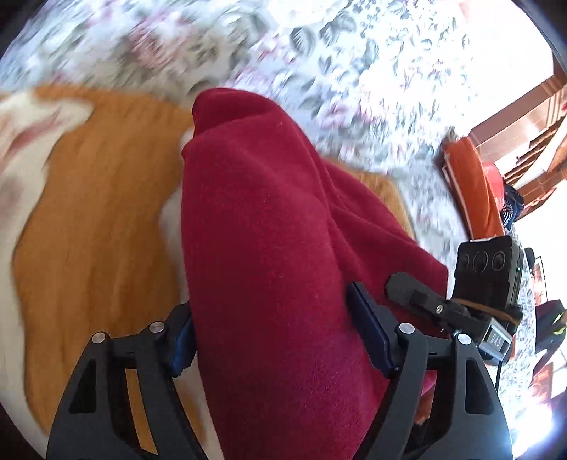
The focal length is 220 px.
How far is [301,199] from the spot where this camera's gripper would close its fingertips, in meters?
0.056

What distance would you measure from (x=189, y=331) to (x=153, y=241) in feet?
0.336

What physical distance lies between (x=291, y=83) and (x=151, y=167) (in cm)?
23.3

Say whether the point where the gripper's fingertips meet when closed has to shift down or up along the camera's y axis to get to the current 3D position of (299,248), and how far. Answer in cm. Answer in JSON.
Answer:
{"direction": "up", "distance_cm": 2.6}

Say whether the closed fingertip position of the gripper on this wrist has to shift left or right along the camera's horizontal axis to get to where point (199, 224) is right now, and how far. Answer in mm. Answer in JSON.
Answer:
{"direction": "left", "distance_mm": 46}

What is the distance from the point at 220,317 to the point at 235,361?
0.023 meters

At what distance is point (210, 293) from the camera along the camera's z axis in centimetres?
10.1

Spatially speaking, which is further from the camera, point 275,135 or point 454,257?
point 454,257

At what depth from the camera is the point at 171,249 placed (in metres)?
0.161

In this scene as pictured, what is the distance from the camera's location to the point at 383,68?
0.967 ft

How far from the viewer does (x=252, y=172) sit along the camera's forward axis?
130 mm

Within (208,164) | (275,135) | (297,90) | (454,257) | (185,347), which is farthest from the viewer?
(454,257)

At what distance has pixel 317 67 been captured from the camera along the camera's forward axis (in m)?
0.267

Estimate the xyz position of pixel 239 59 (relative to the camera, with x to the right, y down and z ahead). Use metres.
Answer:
(-0.056, -0.233, 0.223)

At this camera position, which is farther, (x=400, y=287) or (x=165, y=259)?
(x=165, y=259)

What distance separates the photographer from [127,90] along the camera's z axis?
0.640 feet

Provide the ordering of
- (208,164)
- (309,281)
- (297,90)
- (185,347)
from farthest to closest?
(297,90), (208,164), (309,281), (185,347)

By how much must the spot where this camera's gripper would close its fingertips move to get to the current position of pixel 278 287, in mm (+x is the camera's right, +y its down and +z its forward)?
(-1, -9, -30)

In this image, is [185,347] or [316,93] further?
[316,93]

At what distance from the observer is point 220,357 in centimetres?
8.7

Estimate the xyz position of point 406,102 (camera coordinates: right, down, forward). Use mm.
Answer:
(273, -284, 357)

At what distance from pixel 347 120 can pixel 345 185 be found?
252 millimetres

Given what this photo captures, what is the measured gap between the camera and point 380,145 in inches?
16.06

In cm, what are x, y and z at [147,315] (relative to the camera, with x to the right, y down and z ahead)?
(-9.6, 6.1, 12.9)

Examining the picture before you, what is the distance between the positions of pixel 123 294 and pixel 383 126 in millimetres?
494

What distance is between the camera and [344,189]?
0.170 m

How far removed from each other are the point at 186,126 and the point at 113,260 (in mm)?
190
